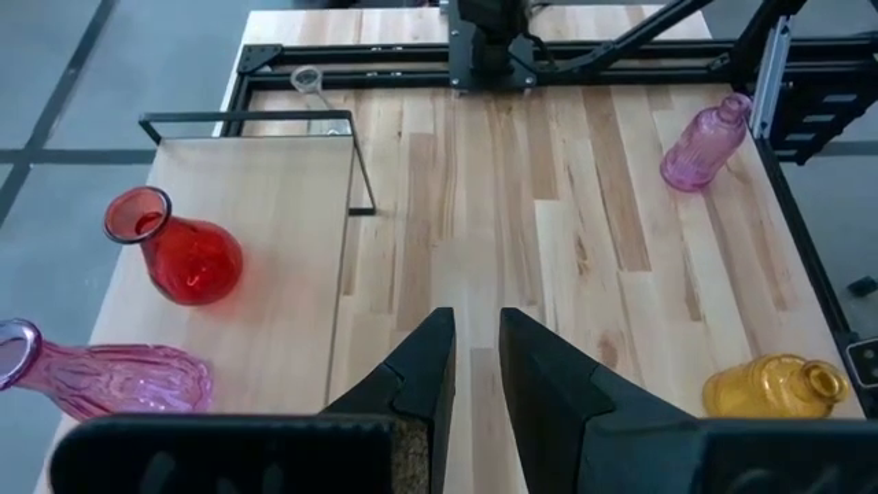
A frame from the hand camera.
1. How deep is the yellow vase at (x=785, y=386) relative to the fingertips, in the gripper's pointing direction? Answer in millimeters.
roughly 214 mm
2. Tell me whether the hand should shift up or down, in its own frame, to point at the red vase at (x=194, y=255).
down
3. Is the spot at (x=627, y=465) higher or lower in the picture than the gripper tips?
lower
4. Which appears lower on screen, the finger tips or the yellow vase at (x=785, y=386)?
the yellow vase at (x=785, y=386)
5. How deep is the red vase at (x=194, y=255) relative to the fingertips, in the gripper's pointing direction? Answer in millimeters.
roughly 213 mm
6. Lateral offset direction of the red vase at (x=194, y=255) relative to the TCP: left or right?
left
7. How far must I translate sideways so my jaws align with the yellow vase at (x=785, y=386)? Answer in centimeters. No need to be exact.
28 cm to the right
